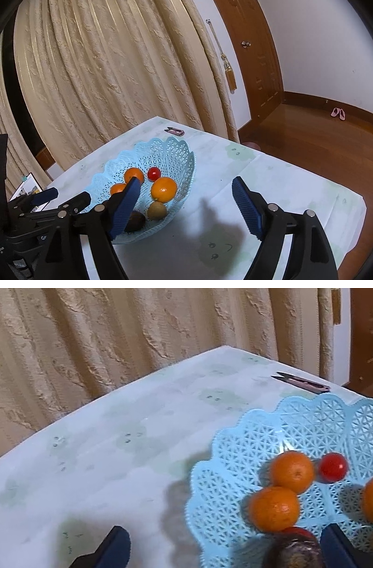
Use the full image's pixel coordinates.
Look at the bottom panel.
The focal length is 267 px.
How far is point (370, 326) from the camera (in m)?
1.37
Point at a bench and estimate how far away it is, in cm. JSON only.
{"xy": [124, 472], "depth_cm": 29.8}
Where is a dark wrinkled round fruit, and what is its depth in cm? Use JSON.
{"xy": [293, 566], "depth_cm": 14.4}
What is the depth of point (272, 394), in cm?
36.6
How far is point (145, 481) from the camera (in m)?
0.28
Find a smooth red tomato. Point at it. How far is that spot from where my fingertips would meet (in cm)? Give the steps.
Where the fingertips would meet: at (224, 523), depth ≈ 13.1 cm
Smooth red tomato: at (333, 465), depth ≈ 22.0 cm
Forward = object depth − fingertip depth = 22.0 − 13.1 = 8.9 cm
Right of the fingertips ≈ 9.5 cm
Down from the fingertips ≈ -2.4 cm
Straight-line distance = √(forward² + right² + down²) = √(8.9² + 9.5² + (-2.4)²) = 13.2 cm
